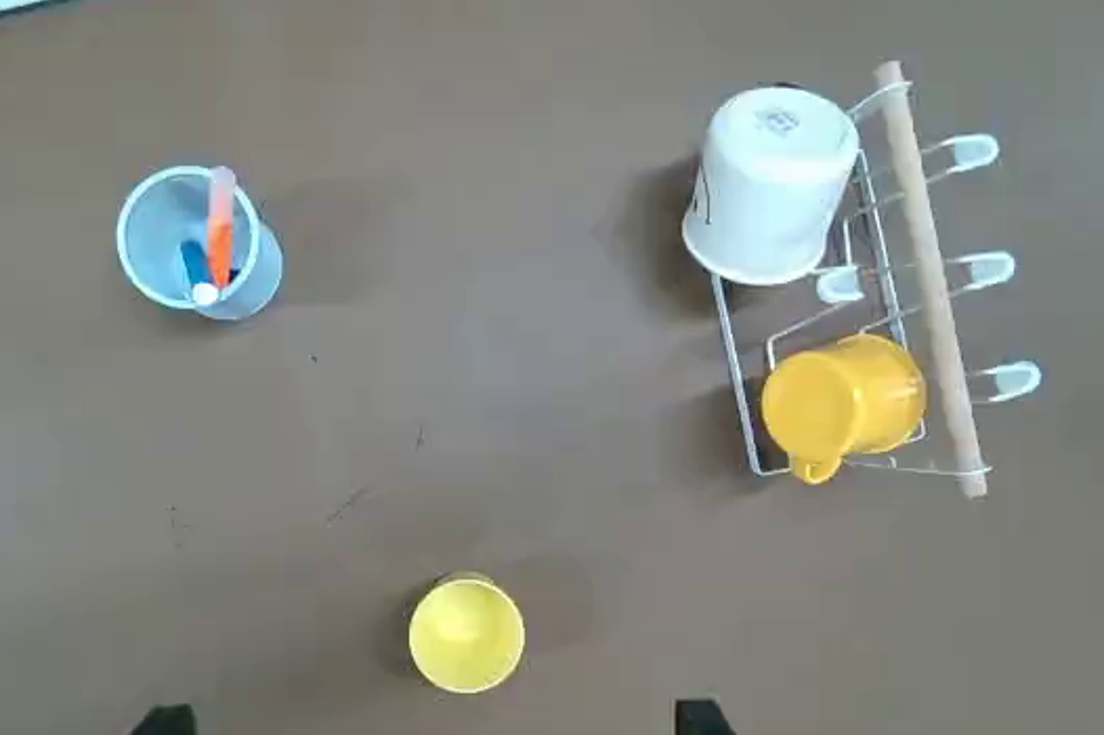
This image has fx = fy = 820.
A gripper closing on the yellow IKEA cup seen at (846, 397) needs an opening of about 9.5 cm.
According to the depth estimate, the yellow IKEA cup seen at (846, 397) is 45.8 cm from the camera.
